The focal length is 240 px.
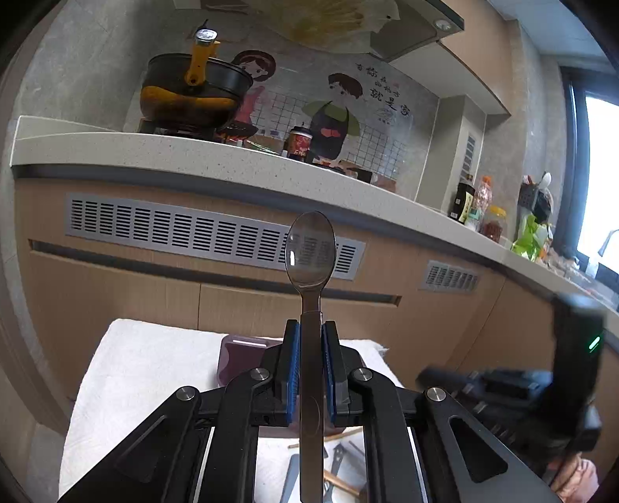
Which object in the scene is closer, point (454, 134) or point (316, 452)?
point (316, 452)

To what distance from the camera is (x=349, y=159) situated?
96.9 cm

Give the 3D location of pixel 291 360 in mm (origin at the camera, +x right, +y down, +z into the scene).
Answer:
(-7, 41, 85)

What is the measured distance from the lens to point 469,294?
0.640 meters

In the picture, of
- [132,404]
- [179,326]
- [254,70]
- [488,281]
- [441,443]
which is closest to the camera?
[441,443]

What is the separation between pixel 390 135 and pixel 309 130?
0.410 metres

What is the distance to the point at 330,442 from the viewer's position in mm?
254

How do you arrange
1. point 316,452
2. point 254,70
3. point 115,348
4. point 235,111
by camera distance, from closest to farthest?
point 316,452 < point 115,348 < point 235,111 < point 254,70

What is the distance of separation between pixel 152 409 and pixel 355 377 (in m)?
0.308

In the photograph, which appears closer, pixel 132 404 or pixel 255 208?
pixel 132 404

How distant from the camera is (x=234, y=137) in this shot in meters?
0.813

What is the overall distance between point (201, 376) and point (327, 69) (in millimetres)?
1105

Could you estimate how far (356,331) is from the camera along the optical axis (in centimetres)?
53.1

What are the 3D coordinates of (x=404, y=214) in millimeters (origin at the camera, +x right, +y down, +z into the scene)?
(182, -72, 435)

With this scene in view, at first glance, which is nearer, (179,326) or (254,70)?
(179,326)

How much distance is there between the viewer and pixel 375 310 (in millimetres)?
526

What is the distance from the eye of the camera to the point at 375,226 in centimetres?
45.4

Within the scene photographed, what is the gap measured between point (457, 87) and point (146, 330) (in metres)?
1.425

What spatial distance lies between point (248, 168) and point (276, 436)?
373 mm

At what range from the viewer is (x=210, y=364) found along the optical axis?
340mm

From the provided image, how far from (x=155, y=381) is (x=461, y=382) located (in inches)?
14.76

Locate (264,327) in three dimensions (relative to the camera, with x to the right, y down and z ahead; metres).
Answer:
(-0.088, 0.150, 0.457)

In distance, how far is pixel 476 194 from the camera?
2.845 feet
